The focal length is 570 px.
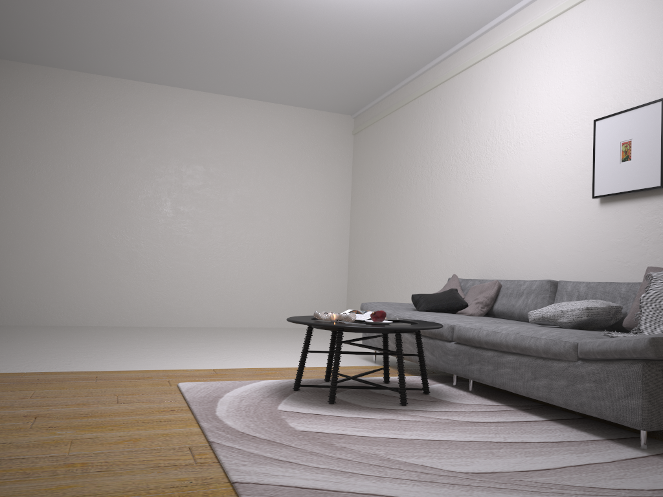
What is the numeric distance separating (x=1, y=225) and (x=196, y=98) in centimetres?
289

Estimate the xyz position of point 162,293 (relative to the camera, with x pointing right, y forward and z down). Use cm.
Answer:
(-254, 757, 59)

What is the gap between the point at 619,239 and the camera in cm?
397

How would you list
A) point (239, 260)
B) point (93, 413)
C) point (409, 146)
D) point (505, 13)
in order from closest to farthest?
point (93, 413), point (505, 13), point (409, 146), point (239, 260)

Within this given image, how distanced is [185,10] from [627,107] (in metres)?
4.03

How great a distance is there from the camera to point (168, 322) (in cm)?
758

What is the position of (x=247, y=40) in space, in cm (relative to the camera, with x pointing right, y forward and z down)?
(-114, 611, -223)

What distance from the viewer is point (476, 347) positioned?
3.49m

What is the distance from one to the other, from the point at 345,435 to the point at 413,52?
4854mm

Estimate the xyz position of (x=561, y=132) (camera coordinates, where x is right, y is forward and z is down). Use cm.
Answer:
(164, 456, -93)

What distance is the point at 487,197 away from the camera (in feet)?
17.8

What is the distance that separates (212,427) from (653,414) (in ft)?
6.15

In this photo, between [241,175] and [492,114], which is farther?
[241,175]

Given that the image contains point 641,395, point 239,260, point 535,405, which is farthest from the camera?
point 239,260

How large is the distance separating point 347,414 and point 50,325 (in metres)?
5.60

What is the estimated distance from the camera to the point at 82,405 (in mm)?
2872

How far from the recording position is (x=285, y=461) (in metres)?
2.08

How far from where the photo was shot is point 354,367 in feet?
14.9

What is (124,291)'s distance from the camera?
24.2ft

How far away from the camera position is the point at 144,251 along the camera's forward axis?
750cm

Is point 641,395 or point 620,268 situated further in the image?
point 620,268

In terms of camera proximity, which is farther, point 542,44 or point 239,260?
point 239,260

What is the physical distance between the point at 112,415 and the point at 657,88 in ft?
12.4
